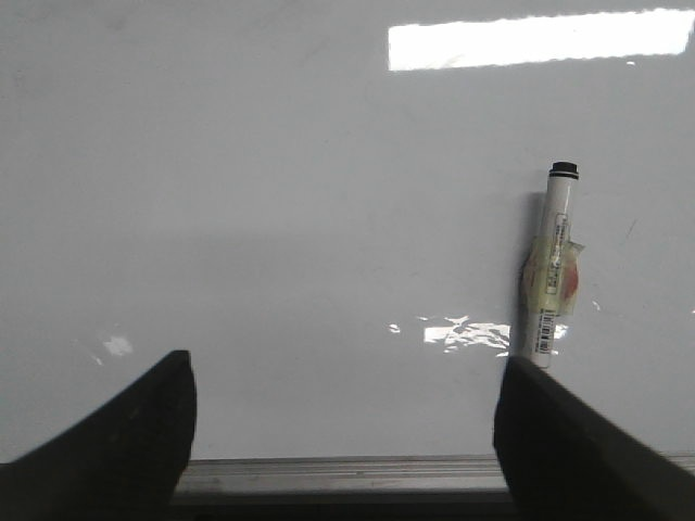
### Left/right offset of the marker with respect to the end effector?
110 millimeters to the right

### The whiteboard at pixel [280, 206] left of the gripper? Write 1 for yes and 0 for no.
1

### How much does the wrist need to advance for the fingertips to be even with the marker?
about 162 millimeters

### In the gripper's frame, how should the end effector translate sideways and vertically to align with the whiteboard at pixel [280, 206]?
37 millimeters to the left, 23 millimeters down

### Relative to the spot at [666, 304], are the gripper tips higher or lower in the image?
lower

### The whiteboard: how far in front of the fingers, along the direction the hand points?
about 210 millimeters

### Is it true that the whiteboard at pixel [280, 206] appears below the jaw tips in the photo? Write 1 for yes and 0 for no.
0

